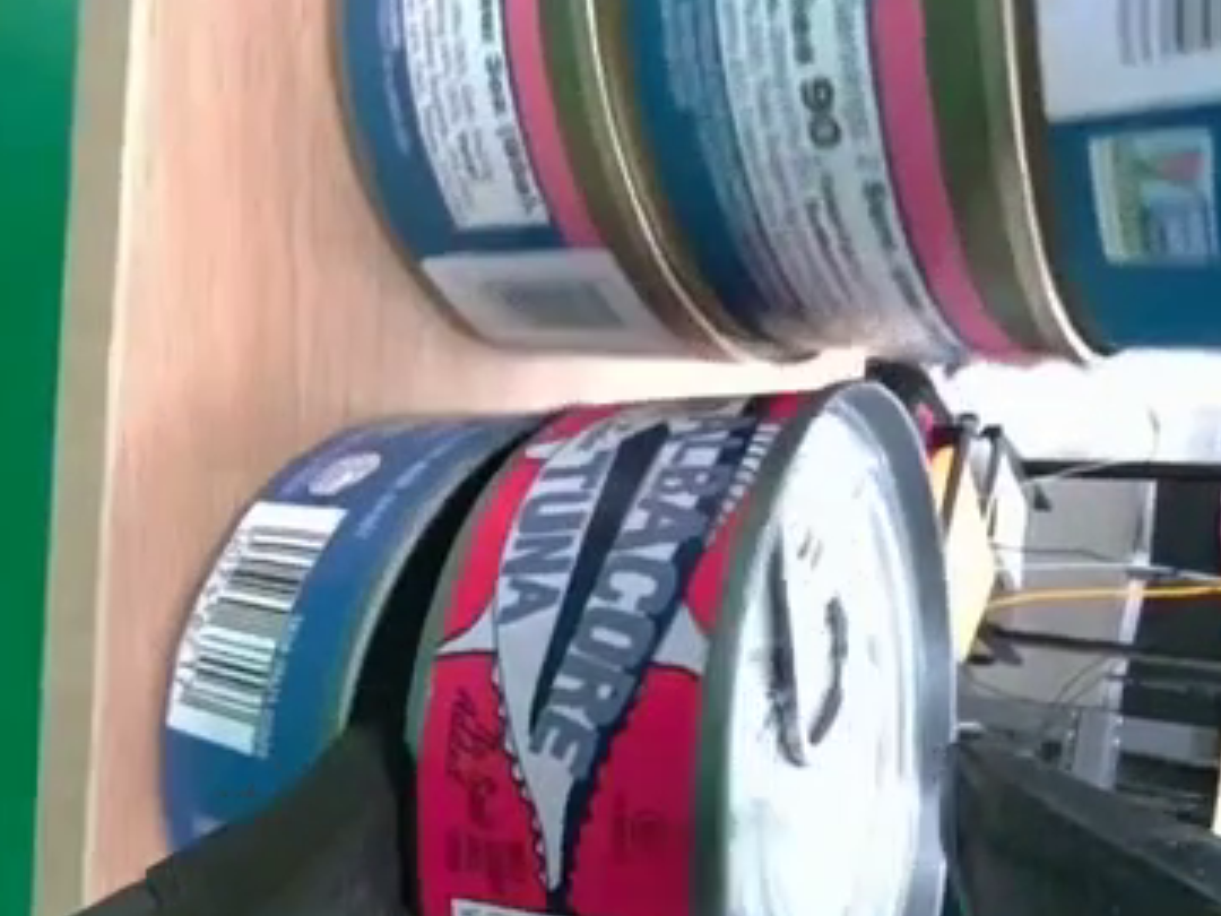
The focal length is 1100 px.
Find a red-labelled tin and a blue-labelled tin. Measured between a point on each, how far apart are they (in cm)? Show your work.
Red-labelled tin: at (680, 781), depth ≈ 9.0 cm
Blue-labelled tin: at (283, 592), depth ≈ 11.8 cm
Difference across the image ≈ 4.4 cm
Depth difference = 11.8 − 9.0 = 2.8 cm
Total distance = √(difference across the image² + depth difference²) = √(4.4² + 2.8²) = 5.2 cm
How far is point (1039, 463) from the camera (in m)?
2.933
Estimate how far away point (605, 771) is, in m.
0.093
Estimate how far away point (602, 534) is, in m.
0.100
